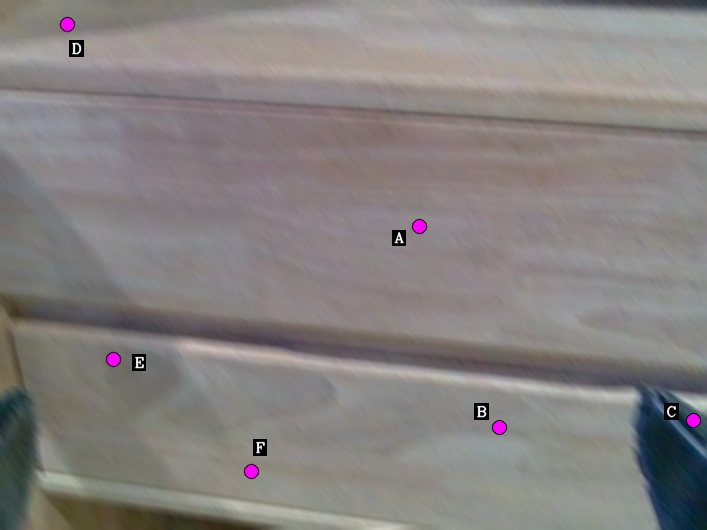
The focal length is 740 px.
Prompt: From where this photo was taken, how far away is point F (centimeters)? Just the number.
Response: 50.1

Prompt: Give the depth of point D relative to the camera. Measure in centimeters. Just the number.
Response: 41.3

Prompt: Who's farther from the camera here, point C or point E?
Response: point E

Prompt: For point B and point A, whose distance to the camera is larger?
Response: point B

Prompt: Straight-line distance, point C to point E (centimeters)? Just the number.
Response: 41.2

